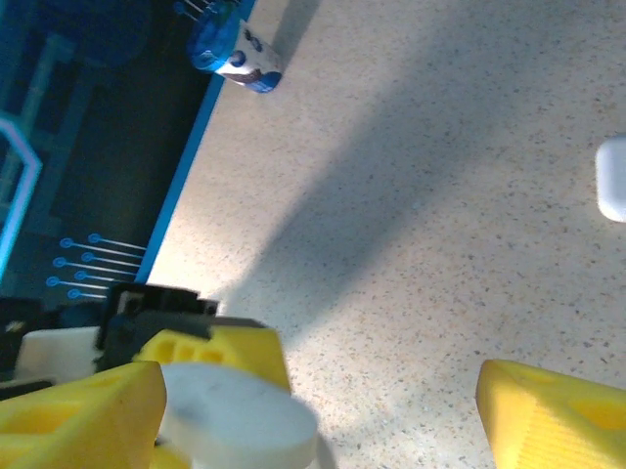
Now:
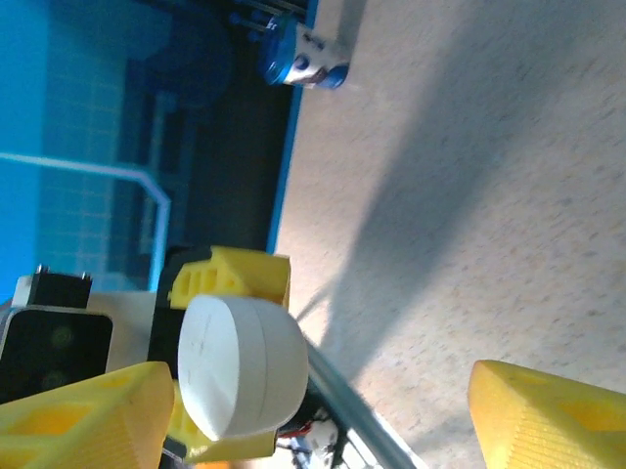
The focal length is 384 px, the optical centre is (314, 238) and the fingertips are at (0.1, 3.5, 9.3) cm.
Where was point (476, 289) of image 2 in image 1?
[381, 318]
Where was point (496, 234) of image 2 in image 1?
[406, 273]
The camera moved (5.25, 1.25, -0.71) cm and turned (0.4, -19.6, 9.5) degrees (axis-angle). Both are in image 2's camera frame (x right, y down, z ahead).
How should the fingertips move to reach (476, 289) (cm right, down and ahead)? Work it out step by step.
Same point in image 1: (381, 318)
Lens distortion: small
Corrected for the turn = (381, 318) rotated by (-0.4, 19.6, -9.5) degrees = (546, 306)
Parallax in x = 546 − 476 = 70 px
Pixels from centre = 546 − 314 = 232 px
Depth = (focal length × move right − pixels from centre × move ahead) / parallax = (384 × 5.25 − 232 × (-0.71)) / 70 = (2016 − (-164.72)) / 70 = 2180.72 / 70 = 31.2 cm
Right of the camera = (x − centre x) × depth / focal length = (476 − 314) × 31.2 / 384 = 13.2 cm
Down from the camera = (y − centre y) × depth / focal length = (289 − 238) × 31.2 / 384 = 4.1 cm
From the fingertips = (right, down, depth) − fingertips = (13.2, 4.1, 31.2) − (0.1, 3.5, 9.3) = (13.1, 0.6, 21.9) cm
Between the fingers? no
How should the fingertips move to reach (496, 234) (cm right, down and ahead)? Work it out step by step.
Same point in image 1: (406, 273)
Lens distortion: small
Corrected for the turn = (406, 273) rotated by (-0.4, 19.6, -9.5) degrees = (569, 251)
Parallax in x = 569 − 496 = 73 px
Pixels from centre = 569 − 314 = 255 px
Depth = (focal length × move right − pixels from centre × move ahead) / parallax = (384 × 5.25 − 255 × (-0.71)) / 73 = (2016 − (-181.05)) / 73 = 2197.05 / 73 = 30.1 cm
Right of the camera = (x − centre x) × depth / focal length = (496 − 314) × 30.1 / 384 = 14.3 cm
Down from the camera = (y − centre y) × depth / focal length = (234 − 238) × 30.1 / 384 = -0.3 cm
From the fingertips = (right, down, depth) − fingertips = (14.3, -0.3, 30.1) − (0.1, 3.5, 9.3) = (14.2, -3.8, 20.8) cm
Between the fingers? no
